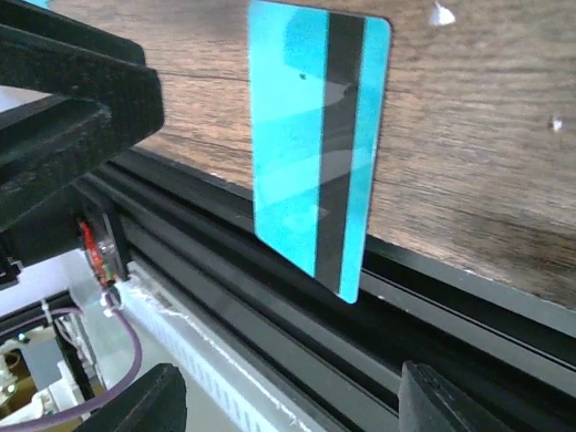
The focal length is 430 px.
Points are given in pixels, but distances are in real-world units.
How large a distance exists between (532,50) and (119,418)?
0.094 m

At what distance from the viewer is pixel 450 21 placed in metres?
0.088

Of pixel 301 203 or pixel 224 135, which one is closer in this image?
pixel 301 203

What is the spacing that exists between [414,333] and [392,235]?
0.039m

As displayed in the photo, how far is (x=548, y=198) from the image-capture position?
0.275 feet

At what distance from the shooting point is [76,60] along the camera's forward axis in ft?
0.327

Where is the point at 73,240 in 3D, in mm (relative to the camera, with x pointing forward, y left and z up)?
(379, 190, -22)

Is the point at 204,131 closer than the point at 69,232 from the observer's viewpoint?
Yes

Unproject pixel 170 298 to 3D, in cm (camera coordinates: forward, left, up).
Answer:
(29.5, 8.1, -5.7)

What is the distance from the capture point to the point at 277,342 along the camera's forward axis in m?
0.191

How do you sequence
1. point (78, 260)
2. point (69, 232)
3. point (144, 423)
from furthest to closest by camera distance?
1. point (78, 260)
2. point (69, 232)
3. point (144, 423)

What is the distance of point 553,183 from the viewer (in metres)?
0.083

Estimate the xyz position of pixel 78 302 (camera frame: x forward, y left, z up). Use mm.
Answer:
(689, 340, -141)

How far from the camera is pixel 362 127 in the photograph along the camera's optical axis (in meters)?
0.114

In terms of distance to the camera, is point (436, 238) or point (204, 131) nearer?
point (436, 238)

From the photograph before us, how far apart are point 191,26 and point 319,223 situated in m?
0.088

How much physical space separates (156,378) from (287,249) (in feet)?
0.275

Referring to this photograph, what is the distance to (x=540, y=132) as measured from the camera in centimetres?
8.1

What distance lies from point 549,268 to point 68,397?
1397 mm

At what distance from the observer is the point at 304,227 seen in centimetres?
14.8

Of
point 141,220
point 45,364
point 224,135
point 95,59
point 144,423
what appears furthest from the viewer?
point 45,364

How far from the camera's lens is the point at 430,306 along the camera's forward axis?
0.129 m

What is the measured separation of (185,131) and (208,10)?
5.8 cm
